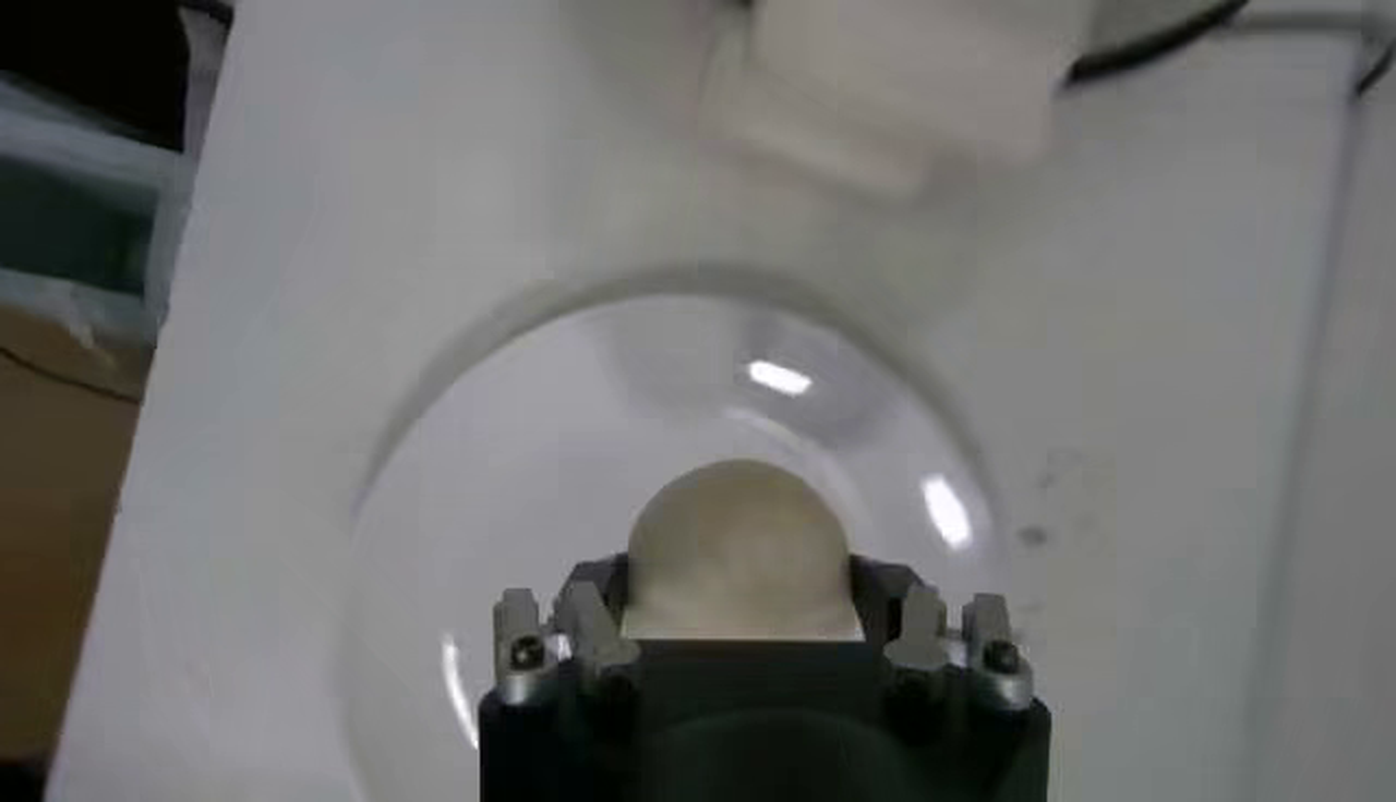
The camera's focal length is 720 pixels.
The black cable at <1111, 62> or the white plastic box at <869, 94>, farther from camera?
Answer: The black cable
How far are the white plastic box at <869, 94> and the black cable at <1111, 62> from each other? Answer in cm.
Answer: ~30.0 centimetres
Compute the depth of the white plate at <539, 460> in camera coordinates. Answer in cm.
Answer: ~33.9 centimetres
